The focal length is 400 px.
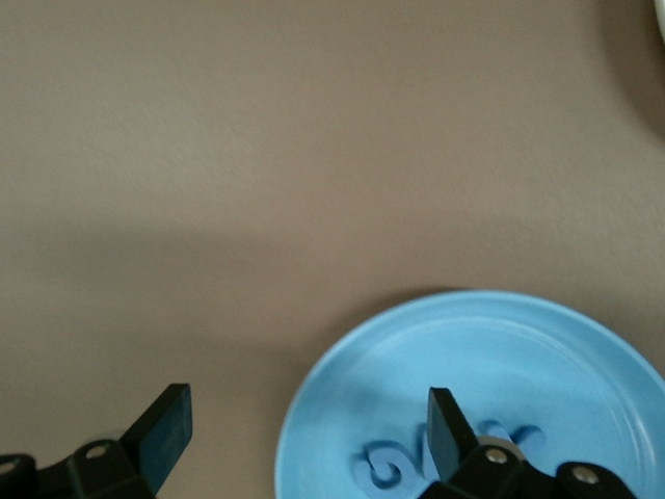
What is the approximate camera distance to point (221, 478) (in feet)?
0.766

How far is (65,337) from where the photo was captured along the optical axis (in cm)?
23.9

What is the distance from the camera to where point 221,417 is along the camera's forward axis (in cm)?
23.1

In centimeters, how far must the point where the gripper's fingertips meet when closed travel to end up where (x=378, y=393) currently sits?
6.1

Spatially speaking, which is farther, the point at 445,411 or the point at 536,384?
the point at 536,384

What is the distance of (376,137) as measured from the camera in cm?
21.2

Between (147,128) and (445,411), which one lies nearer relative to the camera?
(445,411)

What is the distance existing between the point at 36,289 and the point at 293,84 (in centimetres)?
19.4

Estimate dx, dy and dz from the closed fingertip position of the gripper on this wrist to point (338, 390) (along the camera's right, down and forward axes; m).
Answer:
(0.012, 0.009, 0.047)

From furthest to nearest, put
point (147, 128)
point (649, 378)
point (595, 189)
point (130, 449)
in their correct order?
point (147, 128)
point (595, 189)
point (649, 378)
point (130, 449)

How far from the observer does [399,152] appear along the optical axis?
0.692ft

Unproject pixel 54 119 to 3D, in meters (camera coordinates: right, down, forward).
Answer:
(-0.163, -0.078, 0.231)

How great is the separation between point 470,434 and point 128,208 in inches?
8.24

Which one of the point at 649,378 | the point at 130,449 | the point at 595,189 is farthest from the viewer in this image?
the point at 595,189

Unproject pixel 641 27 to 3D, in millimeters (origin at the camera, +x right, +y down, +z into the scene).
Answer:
(149, -110, 195)

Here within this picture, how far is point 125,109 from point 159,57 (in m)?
0.035

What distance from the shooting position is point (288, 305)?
22.2 centimetres

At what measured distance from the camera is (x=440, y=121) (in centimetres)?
20.8

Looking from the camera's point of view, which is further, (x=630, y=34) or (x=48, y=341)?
(x=48, y=341)

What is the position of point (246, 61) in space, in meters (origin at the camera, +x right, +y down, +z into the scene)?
(-0.048, -0.104, 0.217)

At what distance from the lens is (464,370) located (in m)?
0.209

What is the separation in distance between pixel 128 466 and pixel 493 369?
0.564 feet

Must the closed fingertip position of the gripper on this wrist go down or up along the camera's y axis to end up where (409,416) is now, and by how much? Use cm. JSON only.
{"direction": "down", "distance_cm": 2.4}

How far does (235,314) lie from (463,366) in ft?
0.415

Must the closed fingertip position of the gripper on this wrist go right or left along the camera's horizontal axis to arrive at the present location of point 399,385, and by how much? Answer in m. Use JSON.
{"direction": "right", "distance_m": 0.044}

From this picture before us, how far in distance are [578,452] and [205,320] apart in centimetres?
21.0

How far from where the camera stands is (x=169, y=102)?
0.223m
